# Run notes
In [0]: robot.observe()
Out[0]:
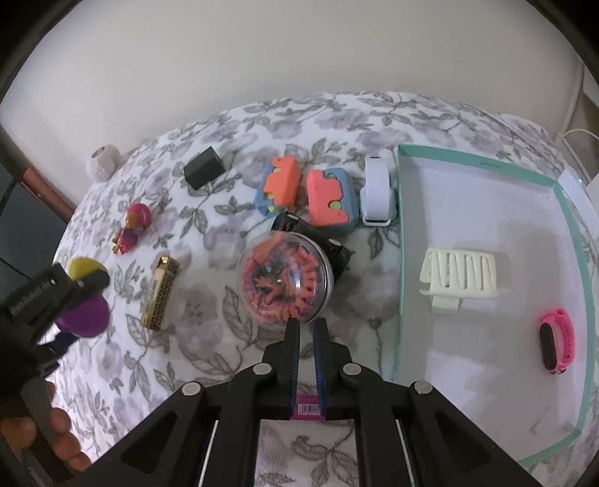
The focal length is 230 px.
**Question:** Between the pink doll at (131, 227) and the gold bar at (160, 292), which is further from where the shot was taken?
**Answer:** The pink doll is the farther one.

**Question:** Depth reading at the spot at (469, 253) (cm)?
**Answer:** Somewhere near 11.9 centimeters.

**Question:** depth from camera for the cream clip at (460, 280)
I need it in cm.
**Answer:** The cream clip at (460, 280) sits about 11.5 centimeters away.

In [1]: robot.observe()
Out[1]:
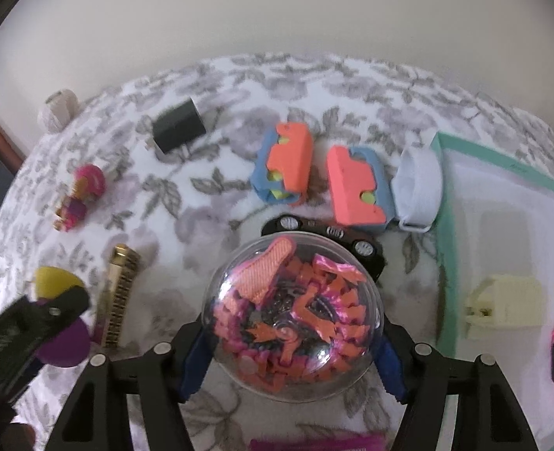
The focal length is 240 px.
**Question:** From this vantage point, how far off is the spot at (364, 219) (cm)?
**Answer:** Approximately 14.4 centimeters.

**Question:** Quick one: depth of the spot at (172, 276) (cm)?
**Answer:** Somewhere near 16.1 centimeters.

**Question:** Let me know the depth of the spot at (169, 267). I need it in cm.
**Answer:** Somewhere near 16.5 centimeters.

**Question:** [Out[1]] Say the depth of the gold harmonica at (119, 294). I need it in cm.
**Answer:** Somewhere near 14.7 centimeters.

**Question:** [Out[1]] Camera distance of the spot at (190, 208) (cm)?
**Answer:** It's about 18.7 centimeters away.

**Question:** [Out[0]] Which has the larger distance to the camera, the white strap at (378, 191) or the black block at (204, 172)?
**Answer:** Looks like the black block.

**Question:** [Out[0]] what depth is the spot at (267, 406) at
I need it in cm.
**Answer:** I'd estimate 6.3 centimeters.

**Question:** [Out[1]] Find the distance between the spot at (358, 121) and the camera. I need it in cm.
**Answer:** I'd estimate 21.2 centimeters.

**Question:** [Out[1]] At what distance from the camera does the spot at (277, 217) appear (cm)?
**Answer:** 13.8 centimeters.

